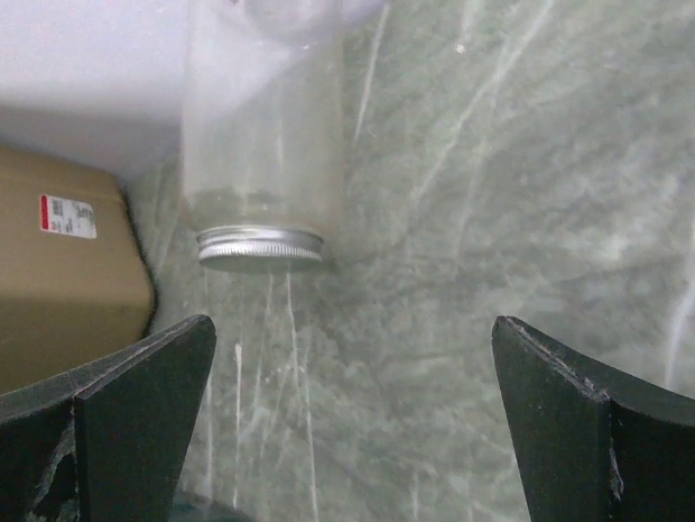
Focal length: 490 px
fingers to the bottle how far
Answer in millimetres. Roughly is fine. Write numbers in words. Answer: one hundred six millimetres
